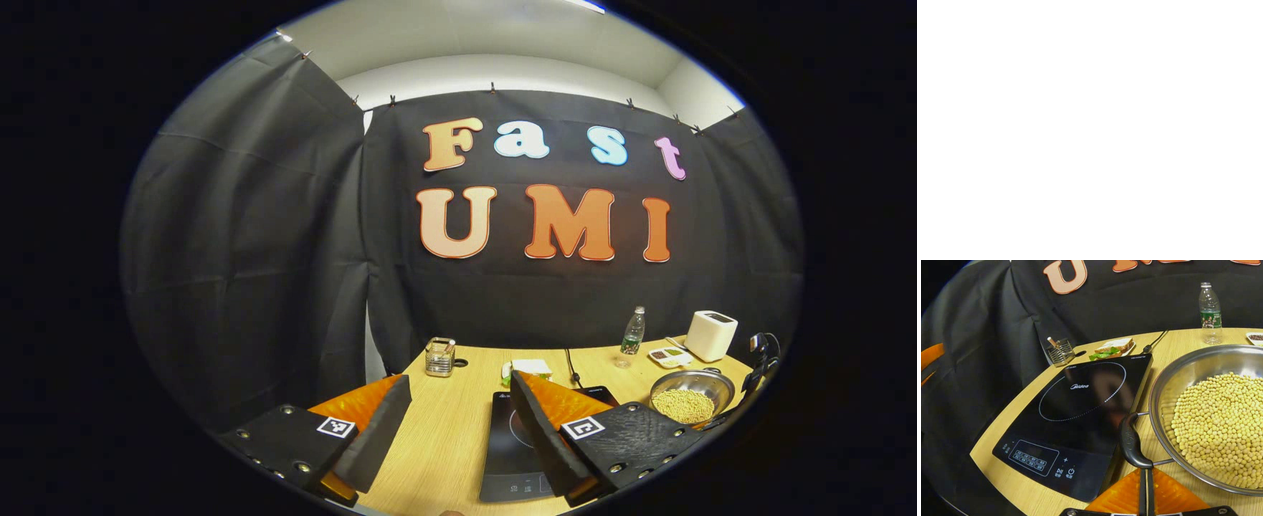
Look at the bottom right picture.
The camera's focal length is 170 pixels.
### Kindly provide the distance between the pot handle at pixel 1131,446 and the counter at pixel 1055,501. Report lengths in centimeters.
Roughly 16.3 centimeters

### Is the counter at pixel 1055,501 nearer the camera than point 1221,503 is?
No

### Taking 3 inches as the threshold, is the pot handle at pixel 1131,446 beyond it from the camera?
Yes

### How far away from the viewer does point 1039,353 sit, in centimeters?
Roughly 117.8 centimeters

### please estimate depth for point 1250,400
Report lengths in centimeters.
Roughly 16.3 centimeters

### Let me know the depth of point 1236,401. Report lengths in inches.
Roughly 6.9 inches

